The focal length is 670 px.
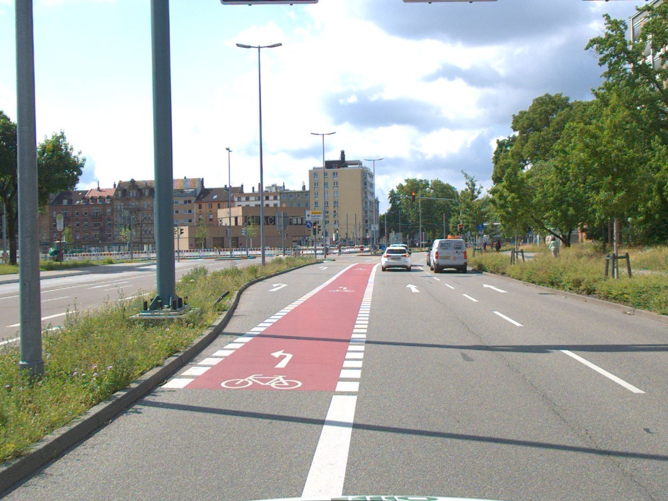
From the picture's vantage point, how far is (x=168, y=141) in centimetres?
1218

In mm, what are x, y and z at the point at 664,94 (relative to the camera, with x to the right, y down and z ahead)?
(20007, -8965, 40367)

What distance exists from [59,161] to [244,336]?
1760 inches

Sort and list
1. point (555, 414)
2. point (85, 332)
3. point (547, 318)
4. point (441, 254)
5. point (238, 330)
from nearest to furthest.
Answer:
point (555, 414), point (85, 332), point (238, 330), point (547, 318), point (441, 254)

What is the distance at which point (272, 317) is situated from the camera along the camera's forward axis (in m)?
14.4

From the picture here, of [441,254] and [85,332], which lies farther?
[441,254]

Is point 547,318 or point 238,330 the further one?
point 547,318

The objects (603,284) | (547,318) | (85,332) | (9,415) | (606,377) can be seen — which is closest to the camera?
(9,415)

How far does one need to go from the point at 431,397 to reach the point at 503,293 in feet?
49.9

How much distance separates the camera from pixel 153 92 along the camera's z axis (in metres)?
12.0

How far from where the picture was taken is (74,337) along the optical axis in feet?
28.9

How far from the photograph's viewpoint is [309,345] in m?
10.3

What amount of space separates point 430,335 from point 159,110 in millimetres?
6118

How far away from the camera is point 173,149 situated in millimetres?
12400

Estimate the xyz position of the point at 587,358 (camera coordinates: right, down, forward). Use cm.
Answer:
(343, 139, 905)

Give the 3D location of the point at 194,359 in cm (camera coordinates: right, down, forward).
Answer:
(-186, 138, 901)

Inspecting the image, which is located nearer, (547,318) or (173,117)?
(173,117)

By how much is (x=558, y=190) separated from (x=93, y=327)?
38.3 meters

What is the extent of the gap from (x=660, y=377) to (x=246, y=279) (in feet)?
66.3

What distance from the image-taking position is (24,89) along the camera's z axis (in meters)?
6.97

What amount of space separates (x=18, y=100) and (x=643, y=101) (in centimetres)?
4074

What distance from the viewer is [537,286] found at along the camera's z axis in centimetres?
2454

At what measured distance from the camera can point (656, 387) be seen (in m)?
7.18
